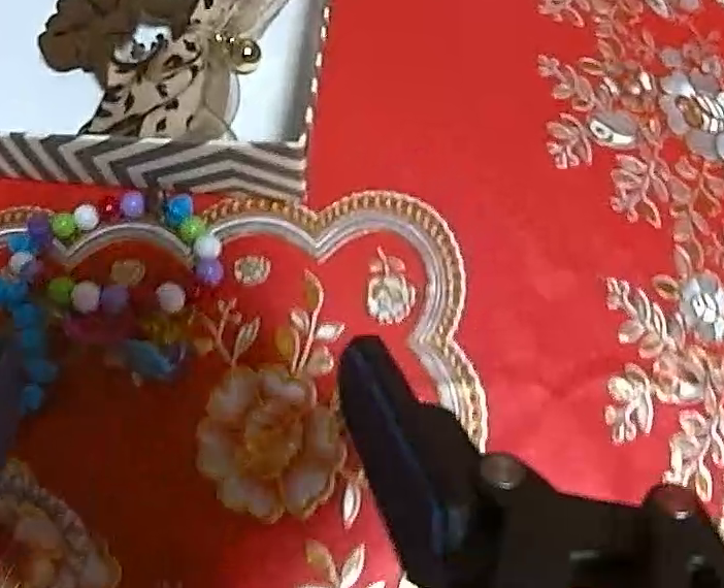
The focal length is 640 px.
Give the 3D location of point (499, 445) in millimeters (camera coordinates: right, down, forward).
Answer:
(47, 49, 200)

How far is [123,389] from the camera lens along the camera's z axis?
19.8cm

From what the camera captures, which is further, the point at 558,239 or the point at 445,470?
the point at 558,239

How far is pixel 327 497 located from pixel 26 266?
12.7 cm

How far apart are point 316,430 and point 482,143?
0.410 ft

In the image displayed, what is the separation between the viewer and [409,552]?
0.088 metres

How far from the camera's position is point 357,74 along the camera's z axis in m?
0.252

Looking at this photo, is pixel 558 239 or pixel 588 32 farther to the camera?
pixel 588 32

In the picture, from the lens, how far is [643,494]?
195 mm

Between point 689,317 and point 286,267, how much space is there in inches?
6.10

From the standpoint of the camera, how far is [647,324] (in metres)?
0.217

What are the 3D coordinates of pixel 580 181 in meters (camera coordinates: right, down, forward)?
(0.088, -0.040, 0.238)

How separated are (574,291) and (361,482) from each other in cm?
9.9

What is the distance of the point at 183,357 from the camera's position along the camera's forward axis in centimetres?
20.2

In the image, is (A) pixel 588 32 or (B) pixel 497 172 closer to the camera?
(B) pixel 497 172

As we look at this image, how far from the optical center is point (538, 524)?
78 mm

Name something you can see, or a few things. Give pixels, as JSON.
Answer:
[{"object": "pale bead bracelet", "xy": [39, 558]}]

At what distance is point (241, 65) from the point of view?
0.237 metres
